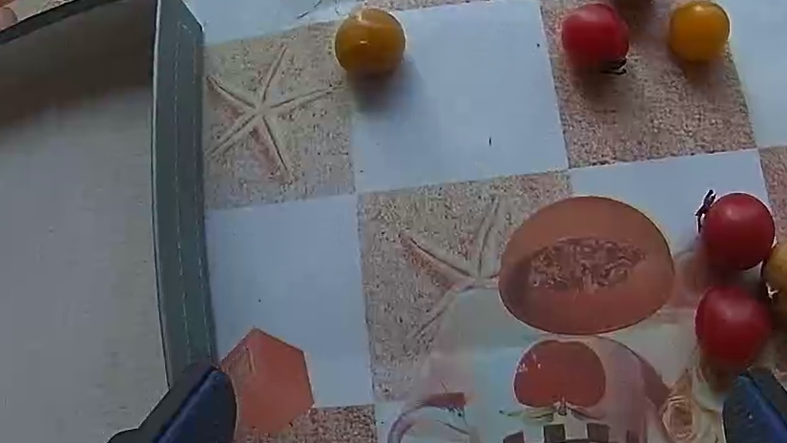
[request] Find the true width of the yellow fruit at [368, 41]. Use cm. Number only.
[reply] 2.3
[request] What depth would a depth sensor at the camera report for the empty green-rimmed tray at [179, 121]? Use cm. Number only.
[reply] 17.1
